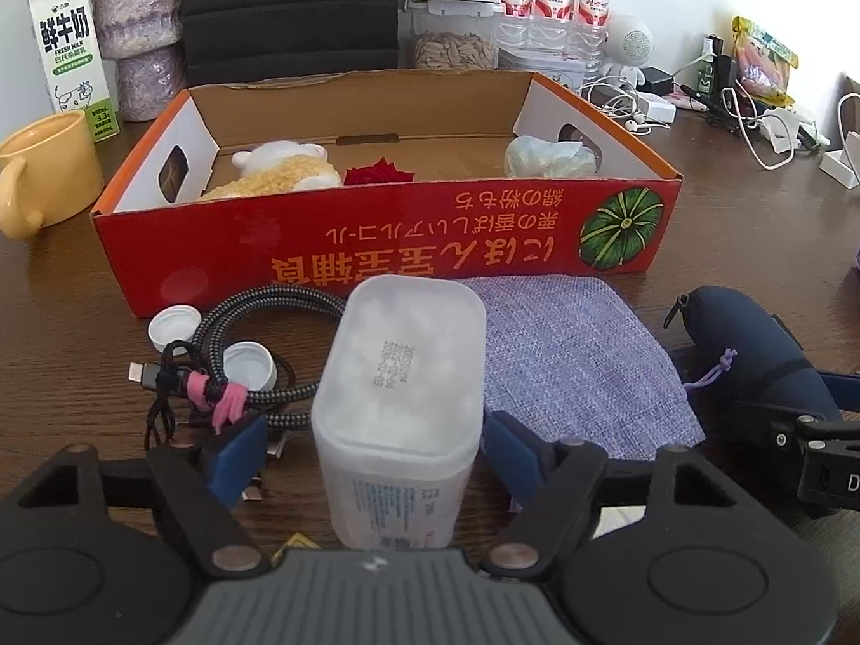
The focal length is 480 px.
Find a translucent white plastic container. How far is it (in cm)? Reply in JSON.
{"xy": [398, 398], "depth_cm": 11.4}
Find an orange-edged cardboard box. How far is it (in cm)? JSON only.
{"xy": [462, 221], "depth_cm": 23.2}
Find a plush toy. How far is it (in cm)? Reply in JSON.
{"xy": [282, 166], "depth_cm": 25.4}
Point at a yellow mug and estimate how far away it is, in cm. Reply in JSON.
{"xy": [49, 169], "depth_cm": 30.9}
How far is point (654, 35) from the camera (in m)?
0.58
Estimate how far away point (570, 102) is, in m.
0.35
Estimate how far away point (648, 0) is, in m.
0.55
